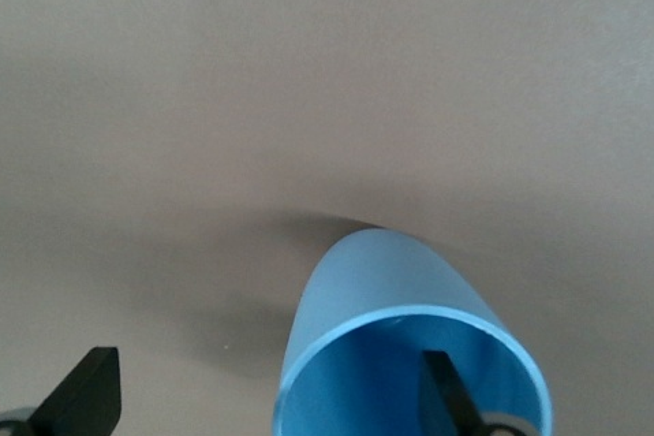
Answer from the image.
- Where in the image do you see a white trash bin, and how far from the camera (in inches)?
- not in the image
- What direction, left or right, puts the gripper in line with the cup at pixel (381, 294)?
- right
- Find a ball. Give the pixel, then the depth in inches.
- not found
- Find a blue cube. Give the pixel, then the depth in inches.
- not in frame
